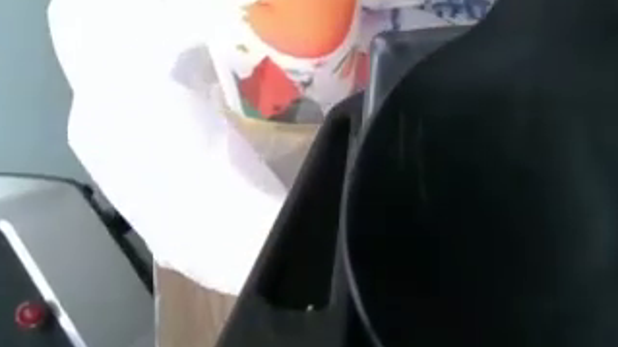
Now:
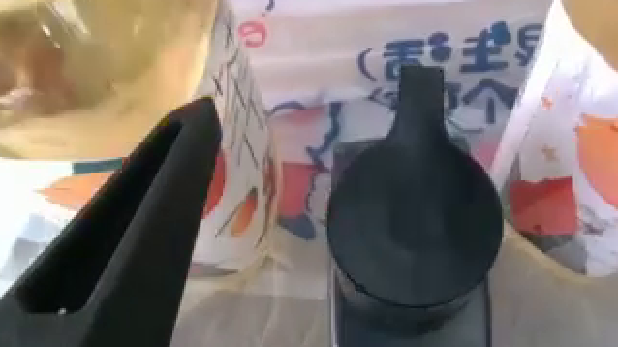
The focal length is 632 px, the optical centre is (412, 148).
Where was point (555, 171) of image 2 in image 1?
hidden
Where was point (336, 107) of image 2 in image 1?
[395, 12]
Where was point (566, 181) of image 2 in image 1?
hidden
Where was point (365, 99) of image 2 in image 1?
[417, 8]
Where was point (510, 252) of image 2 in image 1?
hidden
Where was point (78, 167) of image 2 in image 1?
out of view
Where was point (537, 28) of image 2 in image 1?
out of view
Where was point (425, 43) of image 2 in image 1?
out of view
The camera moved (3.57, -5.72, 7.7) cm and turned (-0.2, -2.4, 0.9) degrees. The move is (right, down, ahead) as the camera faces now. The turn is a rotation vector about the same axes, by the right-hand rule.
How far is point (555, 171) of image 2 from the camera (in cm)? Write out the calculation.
Same point in image 1: hidden, so can't triangulate
Estimated depth ~ 18.6 cm
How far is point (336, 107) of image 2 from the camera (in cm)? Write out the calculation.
Same point in image 1: (395, 12)
Lens distortion: small
Without the rotation = (395, 12) rotated by (0.2, 2.4, -0.9) degrees = (419, 10)
Disparity in y = 10 - 107 = -97 px
Pixels from centre = 10 - 148 = -138 px
Depth = (focal length * move down - pixels from centre * move ahead) / disparity = (632 * (-5.72) - (-138) * 7.7) / (-97) = (-3615.04 - (-1062.6)) / (-97) = -2552.44 / (-97) = 26.3 cm
